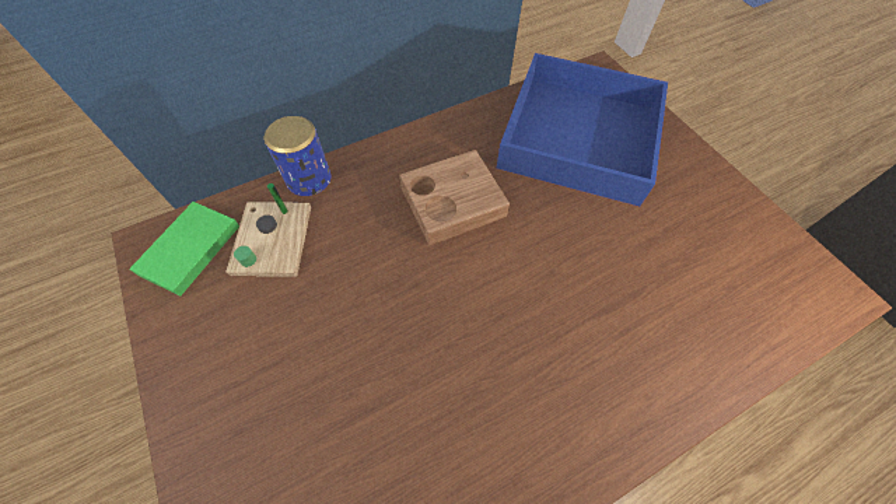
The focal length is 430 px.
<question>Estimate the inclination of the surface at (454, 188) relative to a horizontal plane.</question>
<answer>0 deg</answer>
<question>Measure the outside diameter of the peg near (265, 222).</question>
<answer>2.9 centimeters</answer>
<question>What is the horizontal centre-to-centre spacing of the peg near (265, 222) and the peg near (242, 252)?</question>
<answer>6.2 centimeters</answer>
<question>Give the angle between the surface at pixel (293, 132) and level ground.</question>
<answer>0 deg</answer>
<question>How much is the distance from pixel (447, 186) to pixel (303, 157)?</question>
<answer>21.9 centimeters</answer>
